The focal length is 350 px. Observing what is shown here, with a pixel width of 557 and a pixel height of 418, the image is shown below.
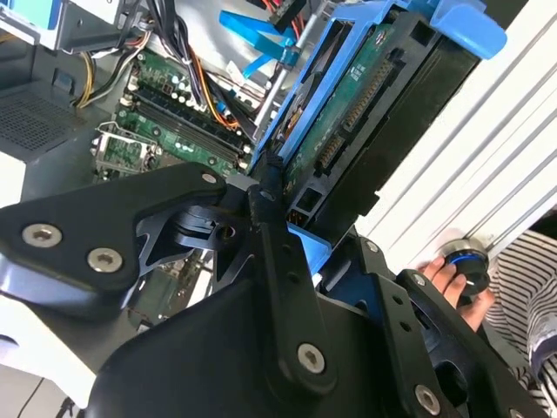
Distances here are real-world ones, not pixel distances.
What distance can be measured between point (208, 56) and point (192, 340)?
38.1 cm

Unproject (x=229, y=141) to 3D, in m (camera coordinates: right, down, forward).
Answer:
(-0.055, -0.074, 0.397)

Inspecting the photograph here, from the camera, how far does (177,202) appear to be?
9.7cm

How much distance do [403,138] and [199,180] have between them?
66 mm

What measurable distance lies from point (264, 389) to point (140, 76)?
0.400 metres

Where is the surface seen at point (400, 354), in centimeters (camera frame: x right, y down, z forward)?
(2.8, 3.3, 7.7)

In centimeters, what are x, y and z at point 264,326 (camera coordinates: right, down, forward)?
(-0.3, 2.5, 7.2)

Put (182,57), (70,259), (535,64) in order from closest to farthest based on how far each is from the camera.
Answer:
(70,259) < (182,57) < (535,64)

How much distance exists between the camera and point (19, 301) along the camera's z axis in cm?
6.4

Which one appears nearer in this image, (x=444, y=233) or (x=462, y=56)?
(x=462, y=56)

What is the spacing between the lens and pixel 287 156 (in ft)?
0.501

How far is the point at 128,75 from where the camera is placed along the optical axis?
38.9cm

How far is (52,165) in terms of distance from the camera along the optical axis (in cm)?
33.7

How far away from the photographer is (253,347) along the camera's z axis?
7.1 cm

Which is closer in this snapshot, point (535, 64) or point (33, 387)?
point (535, 64)

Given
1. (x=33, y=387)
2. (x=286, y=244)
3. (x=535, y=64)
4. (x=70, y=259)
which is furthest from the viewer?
(x=33, y=387)

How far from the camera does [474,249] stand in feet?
1.524

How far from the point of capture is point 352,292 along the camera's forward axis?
111 mm

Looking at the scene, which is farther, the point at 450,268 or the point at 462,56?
the point at 450,268

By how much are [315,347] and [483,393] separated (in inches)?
1.98

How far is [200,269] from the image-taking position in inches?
20.22

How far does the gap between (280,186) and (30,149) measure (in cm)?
28.5

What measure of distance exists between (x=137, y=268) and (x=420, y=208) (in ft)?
1.468
